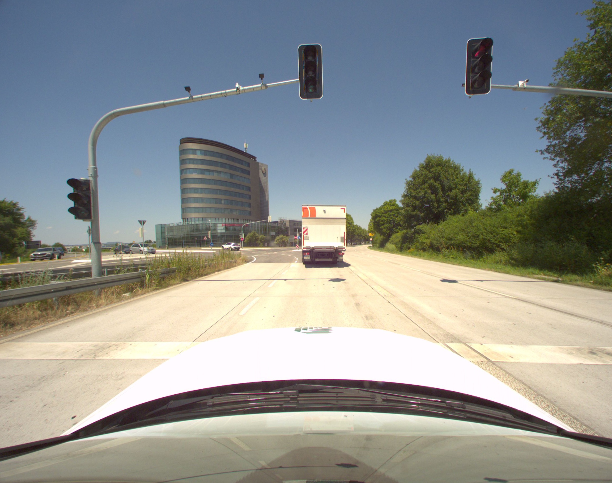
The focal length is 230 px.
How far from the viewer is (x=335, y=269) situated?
1269 centimetres

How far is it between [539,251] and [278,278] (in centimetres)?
1386

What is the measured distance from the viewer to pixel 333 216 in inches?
506

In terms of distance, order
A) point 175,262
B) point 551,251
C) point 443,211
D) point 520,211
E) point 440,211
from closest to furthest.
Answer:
point 175,262 → point 551,251 → point 520,211 → point 443,211 → point 440,211

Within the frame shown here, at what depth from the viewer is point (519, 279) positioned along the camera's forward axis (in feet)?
31.0

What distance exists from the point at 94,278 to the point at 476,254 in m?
22.3

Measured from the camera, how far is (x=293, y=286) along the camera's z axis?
7726 millimetres

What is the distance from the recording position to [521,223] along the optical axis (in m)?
15.7

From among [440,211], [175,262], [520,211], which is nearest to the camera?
[175,262]

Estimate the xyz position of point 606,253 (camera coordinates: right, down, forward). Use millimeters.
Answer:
(13524, 602, 10456)

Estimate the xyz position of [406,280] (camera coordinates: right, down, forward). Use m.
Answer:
(3.77, 1.57, 8.96)

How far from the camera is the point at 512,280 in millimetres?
9305

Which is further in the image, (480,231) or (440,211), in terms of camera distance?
(440,211)

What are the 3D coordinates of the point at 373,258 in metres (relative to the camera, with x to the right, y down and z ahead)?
(5.75, 1.67, 20.72)

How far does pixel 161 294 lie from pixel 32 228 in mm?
83320

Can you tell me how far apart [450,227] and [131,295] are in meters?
24.7

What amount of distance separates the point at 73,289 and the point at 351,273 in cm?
932

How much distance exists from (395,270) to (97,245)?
484 inches

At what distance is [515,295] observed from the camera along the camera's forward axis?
6568 millimetres

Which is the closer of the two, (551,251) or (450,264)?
(551,251)

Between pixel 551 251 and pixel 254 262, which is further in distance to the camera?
pixel 254 262

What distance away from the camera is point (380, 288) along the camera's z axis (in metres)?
7.36

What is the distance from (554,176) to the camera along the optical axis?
484 inches
